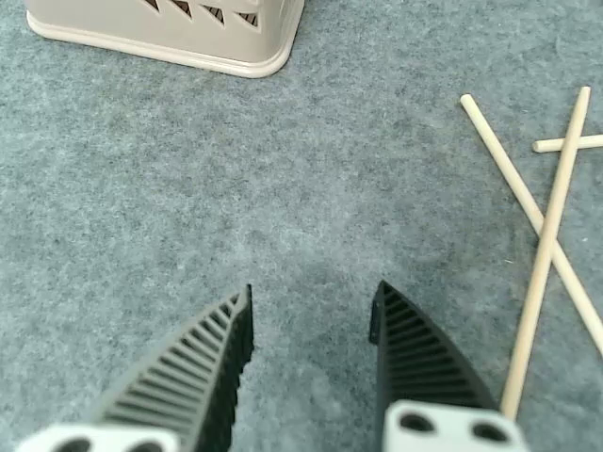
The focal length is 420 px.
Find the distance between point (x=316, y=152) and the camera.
21.0 cm

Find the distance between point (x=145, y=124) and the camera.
21.5 cm

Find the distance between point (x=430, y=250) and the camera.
19.1 cm

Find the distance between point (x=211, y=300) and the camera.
18.4 cm

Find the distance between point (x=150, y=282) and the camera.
18.7 cm

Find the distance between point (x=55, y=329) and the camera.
18.0 cm

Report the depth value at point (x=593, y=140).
20.8 cm

